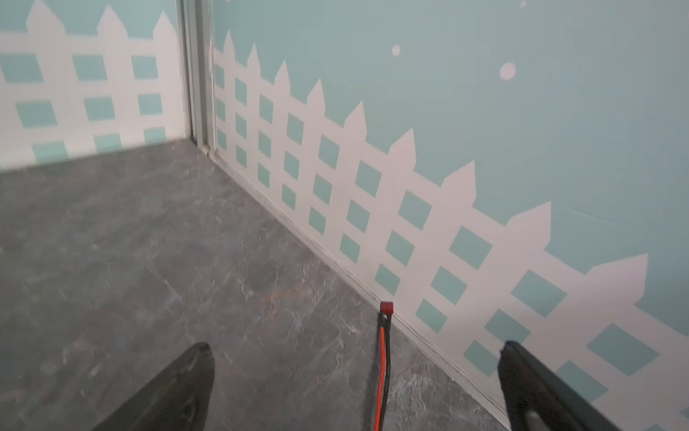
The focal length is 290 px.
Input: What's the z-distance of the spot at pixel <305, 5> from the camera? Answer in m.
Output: 0.299m
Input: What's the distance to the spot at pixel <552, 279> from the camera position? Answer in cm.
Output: 22.9cm
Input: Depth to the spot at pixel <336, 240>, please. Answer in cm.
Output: 37.8cm
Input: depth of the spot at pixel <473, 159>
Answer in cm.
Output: 23.7cm
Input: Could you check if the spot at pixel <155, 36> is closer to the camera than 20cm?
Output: no
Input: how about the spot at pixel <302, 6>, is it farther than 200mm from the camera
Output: yes
